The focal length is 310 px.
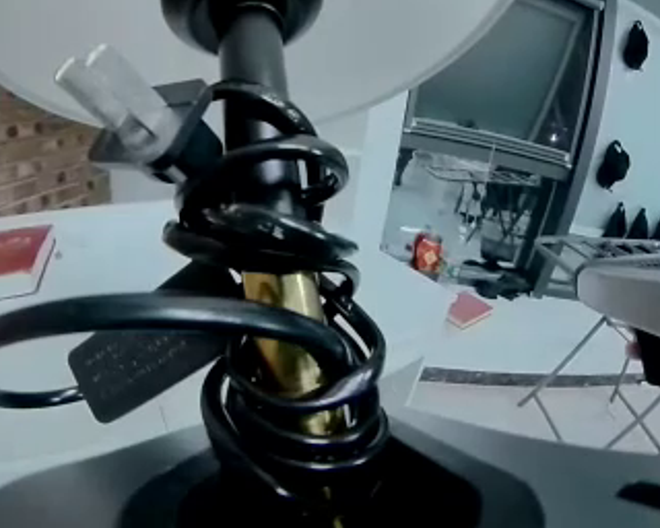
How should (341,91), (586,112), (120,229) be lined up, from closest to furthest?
(341,91) < (120,229) < (586,112)

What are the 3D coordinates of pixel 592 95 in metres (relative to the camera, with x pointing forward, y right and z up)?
(1.055, 1.198, 0.740)

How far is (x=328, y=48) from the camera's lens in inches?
4.61

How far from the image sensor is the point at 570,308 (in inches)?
58.98

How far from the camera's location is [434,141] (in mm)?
1236

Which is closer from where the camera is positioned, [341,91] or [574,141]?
[341,91]

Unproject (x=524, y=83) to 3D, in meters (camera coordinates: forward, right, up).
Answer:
(1.208, 0.934, 0.843)

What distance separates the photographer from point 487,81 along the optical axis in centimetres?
120.4

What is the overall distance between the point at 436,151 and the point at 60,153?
1.448 metres

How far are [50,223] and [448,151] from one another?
142.7cm

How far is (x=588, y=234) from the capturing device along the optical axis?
4.727 ft

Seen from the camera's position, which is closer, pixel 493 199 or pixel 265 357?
pixel 265 357

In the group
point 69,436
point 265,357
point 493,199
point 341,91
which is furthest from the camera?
point 493,199

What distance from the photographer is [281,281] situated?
0.259 ft

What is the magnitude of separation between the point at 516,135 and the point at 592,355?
4.029 ft

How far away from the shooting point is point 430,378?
140.8 cm

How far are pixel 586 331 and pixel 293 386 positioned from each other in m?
1.916

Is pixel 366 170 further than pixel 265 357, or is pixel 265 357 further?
pixel 366 170

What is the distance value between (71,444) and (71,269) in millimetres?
429

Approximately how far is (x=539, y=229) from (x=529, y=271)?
23.3 cm

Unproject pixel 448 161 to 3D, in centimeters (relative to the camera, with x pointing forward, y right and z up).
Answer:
(144.1, 59.0, 50.0)

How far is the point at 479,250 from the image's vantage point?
5.459 feet

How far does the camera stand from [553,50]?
1.122 meters
